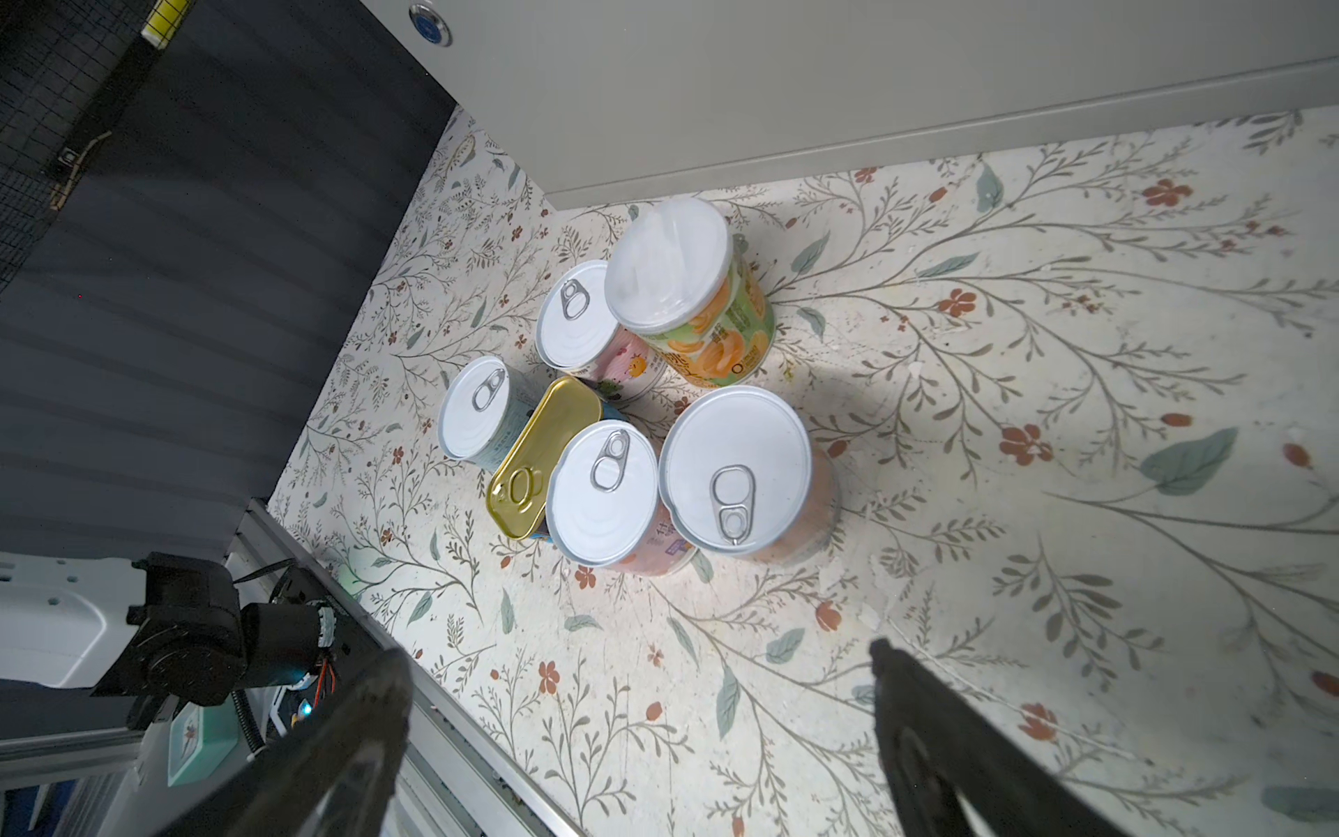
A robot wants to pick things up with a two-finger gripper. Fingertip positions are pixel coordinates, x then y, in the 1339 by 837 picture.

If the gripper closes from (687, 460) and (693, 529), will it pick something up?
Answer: No

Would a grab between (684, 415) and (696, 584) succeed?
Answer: Yes

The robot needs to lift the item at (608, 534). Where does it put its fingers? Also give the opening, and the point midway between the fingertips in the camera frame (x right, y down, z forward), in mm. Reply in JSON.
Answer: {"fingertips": [[656, 419], [667, 582]], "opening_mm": 88, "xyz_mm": [9, 46, 266]}

